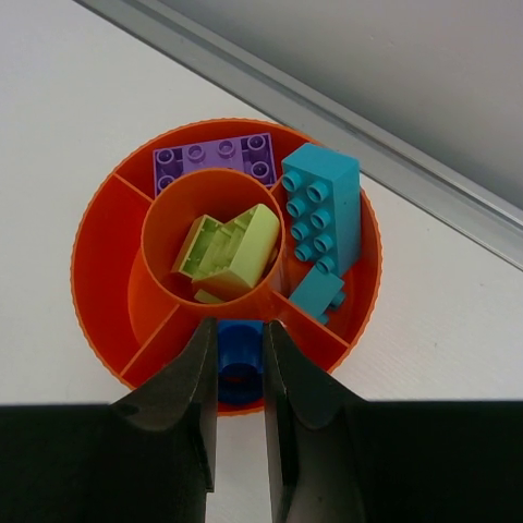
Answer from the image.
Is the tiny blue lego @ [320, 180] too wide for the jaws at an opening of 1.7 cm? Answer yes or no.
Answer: Yes.
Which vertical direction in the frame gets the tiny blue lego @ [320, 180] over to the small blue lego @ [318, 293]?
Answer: Down.
